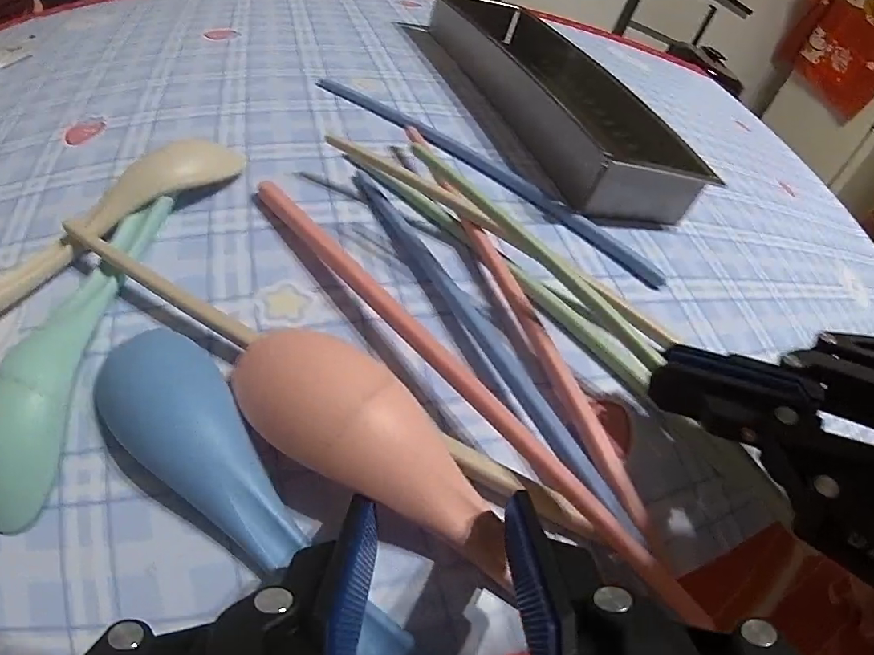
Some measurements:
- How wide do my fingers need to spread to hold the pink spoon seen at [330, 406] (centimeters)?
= 2.6
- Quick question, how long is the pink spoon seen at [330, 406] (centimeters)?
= 7.5
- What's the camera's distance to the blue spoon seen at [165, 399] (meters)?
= 0.116
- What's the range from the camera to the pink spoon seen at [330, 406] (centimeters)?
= 11.5
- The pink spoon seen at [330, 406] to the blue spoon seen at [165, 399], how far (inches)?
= 1.8
